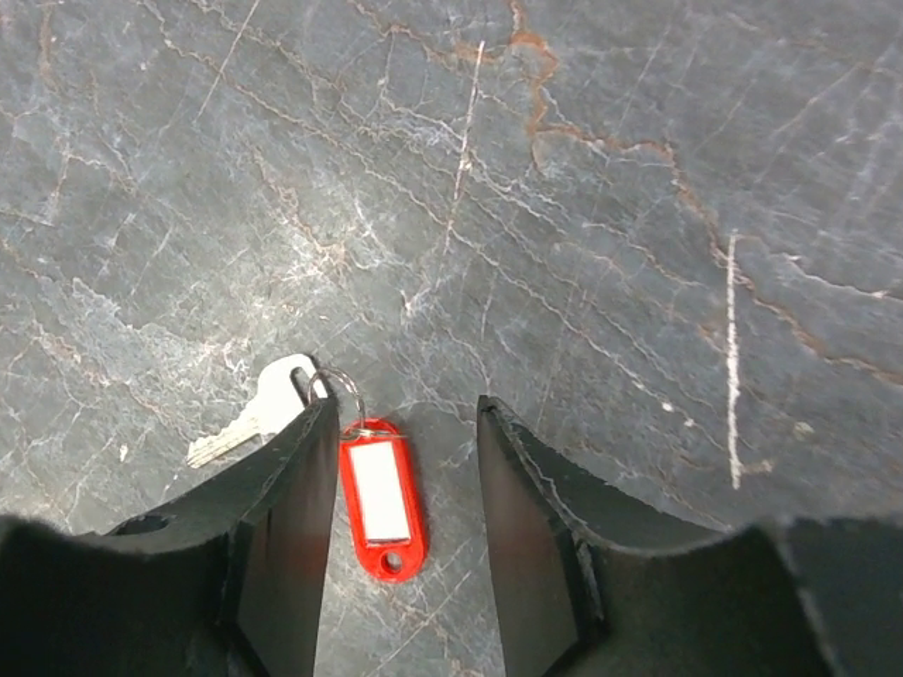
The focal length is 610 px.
What's the minimum gripper opening that fits around the red tag? Answer in a sentence.
Side to side, the width of the red tag is about 2.1 cm.
What's the real length of the red tag, longest dimension? Answer in a sentence.
In the real world, the longest dimension of the red tag is about 4.9 cm.
Roughly how far is the silver key at x=273, y=409 from the red tag at x=373, y=459 in the actual scene? Answer in a sentence.
The red tag at x=373, y=459 lies at a distance from the silver key at x=273, y=409 of about 3.6 cm.
How far does the red tag lie from the point of view of this shot? Answer in a sentence.
From the lens, the red tag is about 17.9 cm away.
